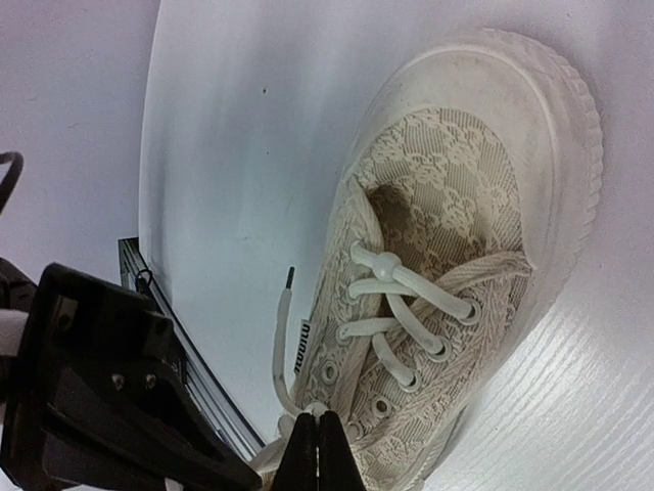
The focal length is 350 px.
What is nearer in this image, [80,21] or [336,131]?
[336,131]

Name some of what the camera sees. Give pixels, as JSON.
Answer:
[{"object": "lace strand", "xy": [315, 408]}]

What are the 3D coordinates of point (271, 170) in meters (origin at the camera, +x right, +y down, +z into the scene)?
(-0.034, -0.054, 0.245)

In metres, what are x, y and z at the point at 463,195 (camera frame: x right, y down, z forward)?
(0.047, -0.016, 0.107)

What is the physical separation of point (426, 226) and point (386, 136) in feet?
0.118

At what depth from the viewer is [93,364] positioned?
10.3 centimetres

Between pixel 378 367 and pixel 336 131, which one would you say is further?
pixel 336 131

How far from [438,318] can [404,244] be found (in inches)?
1.42

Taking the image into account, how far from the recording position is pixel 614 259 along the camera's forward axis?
0.098 m

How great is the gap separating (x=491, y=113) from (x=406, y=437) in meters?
0.110

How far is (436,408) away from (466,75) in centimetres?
10.5

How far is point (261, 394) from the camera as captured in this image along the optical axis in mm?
317

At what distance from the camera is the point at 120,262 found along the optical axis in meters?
0.602

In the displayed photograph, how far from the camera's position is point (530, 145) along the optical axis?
0.077 m

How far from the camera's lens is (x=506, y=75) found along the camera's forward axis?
7.7cm

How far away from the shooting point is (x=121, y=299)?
135mm

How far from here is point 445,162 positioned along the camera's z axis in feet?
0.347

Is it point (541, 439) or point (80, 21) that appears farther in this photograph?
point (80, 21)
